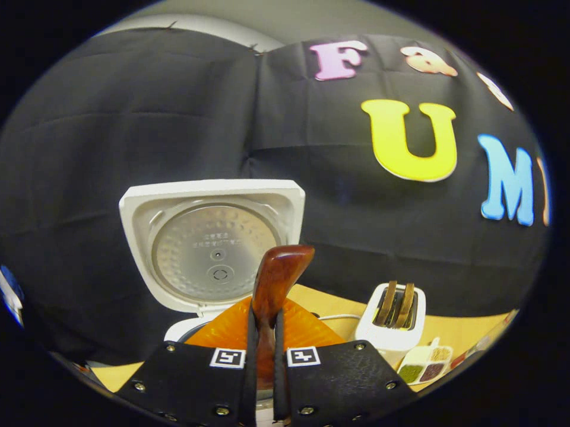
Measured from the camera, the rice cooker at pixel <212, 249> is 24.3 cm away.
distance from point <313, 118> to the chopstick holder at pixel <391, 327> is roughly 74.0 cm
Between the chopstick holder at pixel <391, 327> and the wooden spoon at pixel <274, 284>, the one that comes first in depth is the wooden spoon.
